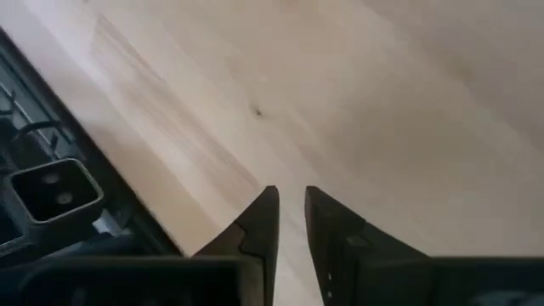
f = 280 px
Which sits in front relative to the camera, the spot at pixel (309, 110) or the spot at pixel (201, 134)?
Of the spot at pixel (309, 110) and the spot at pixel (201, 134), the lower depth value goes to the spot at pixel (309, 110).
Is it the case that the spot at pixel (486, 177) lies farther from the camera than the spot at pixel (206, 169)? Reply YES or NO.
NO
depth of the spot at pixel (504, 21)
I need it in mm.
In this image, the depth of the spot at pixel (504, 21) is roughly 86 millimetres.
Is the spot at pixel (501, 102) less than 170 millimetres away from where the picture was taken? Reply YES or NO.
YES
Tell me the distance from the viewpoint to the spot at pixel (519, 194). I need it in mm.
Measured from the camera, the spot at pixel (519, 194) is 94 millimetres away.
